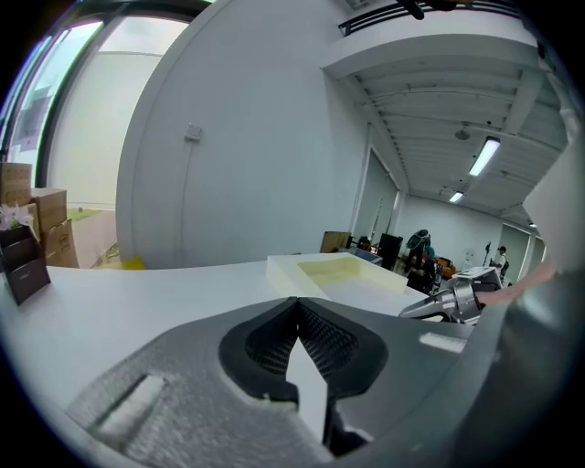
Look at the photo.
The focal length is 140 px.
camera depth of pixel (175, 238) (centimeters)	65.7
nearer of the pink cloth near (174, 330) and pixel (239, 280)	not in view
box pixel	(338, 270)
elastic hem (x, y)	not visible
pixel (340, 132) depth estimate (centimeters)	129.3
